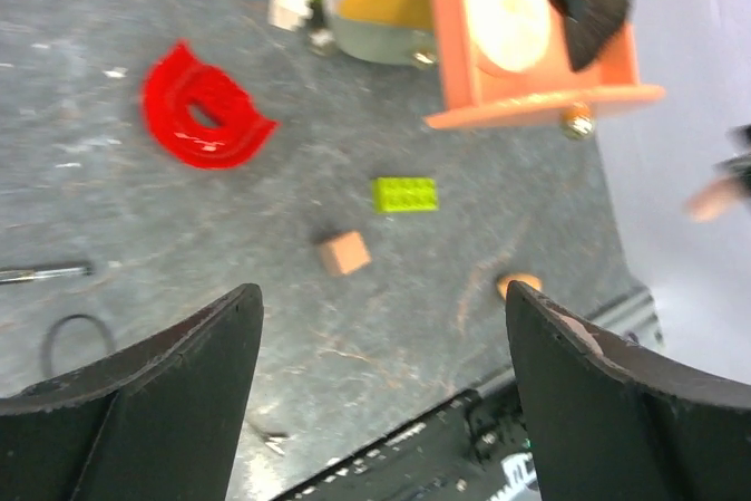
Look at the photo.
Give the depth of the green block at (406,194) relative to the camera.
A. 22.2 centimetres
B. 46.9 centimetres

B. 46.9 centimetres

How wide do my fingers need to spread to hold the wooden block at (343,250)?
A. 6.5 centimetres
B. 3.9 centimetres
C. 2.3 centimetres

B. 3.9 centimetres

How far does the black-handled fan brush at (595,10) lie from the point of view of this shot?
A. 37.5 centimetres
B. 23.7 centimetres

A. 37.5 centimetres

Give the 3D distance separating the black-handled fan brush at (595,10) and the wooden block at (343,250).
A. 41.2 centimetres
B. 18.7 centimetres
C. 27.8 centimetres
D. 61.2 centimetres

C. 27.8 centimetres

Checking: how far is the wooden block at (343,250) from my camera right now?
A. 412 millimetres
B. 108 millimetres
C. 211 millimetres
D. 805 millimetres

A. 412 millimetres

